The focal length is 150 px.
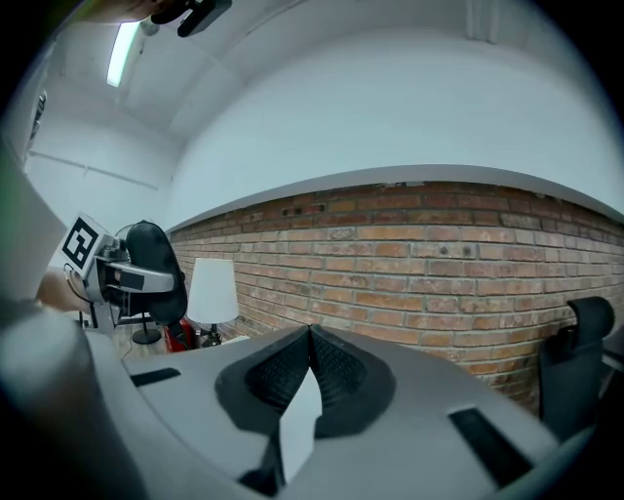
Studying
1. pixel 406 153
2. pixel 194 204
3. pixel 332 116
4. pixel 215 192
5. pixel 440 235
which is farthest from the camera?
pixel 194 204

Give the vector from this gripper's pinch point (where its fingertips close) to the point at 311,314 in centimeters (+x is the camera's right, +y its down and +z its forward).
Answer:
(1.0, 20.1, 46.9)

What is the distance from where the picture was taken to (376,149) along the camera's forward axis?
1.248 ft

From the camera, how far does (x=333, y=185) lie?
1.687ft

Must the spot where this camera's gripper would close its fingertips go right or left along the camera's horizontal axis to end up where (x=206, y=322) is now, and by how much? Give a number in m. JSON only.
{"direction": "left", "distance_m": 0.270}

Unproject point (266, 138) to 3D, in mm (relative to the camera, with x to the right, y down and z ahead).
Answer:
(-229, -595, 635)

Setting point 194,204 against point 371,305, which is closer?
point 371,305

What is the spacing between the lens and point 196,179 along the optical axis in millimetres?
1063

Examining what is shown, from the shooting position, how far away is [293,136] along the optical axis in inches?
21.48

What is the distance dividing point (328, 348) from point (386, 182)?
53.6 cm

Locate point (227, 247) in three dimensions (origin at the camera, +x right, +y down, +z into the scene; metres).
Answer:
(-0.551, -0.035, 0.901)

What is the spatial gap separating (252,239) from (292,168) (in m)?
0.447

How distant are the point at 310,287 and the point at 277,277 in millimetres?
179

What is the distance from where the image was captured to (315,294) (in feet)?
1.899

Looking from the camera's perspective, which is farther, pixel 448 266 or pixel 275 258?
pixel 275 258

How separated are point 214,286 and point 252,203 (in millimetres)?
517

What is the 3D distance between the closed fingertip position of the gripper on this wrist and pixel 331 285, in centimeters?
45.9

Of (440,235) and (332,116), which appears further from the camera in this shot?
(332,116)

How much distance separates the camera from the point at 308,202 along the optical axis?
0.639m

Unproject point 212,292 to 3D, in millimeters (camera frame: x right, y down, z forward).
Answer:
(-266, 107, 348)

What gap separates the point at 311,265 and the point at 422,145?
1.863ft

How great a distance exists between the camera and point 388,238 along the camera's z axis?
47.4cm

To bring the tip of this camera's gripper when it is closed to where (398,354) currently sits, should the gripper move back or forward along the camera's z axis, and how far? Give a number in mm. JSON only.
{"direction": "back", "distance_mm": 46}

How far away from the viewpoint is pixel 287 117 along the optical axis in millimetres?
590

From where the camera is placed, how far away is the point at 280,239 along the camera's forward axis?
0.693 meters

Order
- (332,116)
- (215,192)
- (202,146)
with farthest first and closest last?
(202,146) > (215,192) > (332,116)

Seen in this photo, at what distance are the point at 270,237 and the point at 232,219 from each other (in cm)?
40.1
